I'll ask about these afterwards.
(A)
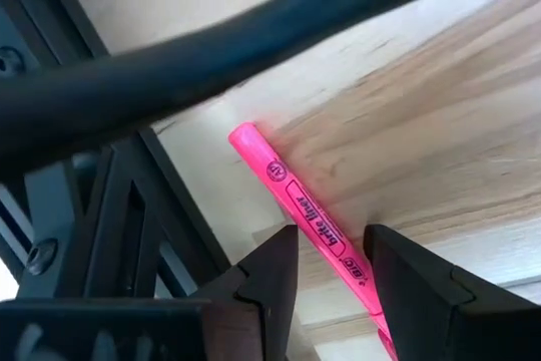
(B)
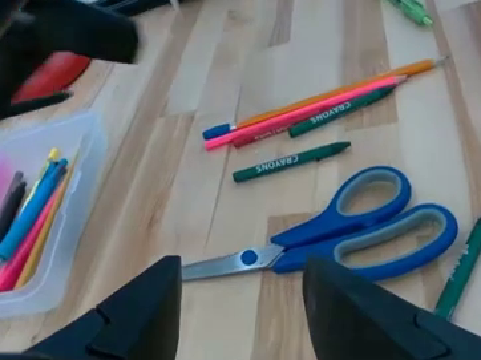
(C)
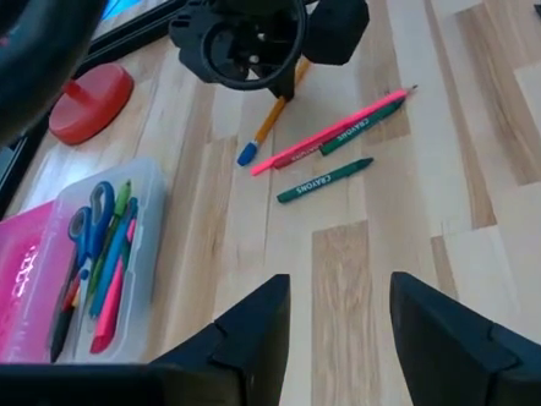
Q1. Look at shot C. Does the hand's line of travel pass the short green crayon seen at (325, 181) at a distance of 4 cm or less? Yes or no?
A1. yes

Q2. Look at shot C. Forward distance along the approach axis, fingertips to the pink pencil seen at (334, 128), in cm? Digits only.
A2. 27.6

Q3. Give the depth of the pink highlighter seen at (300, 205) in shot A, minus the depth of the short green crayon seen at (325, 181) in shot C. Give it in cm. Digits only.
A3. -24.2

